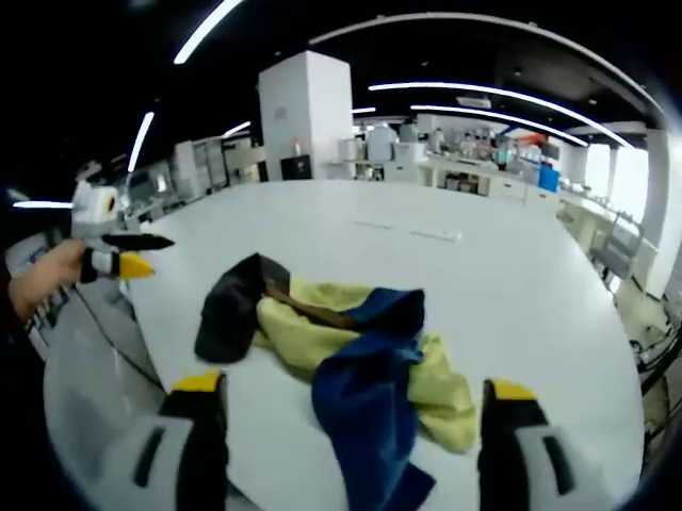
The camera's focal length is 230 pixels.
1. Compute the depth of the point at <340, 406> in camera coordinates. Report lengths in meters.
around 0.171 m
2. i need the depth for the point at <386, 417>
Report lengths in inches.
around 6.2 in
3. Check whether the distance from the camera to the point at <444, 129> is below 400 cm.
no
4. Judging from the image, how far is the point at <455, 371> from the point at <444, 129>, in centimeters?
around 703.1 cm
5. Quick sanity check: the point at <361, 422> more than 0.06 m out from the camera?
yes
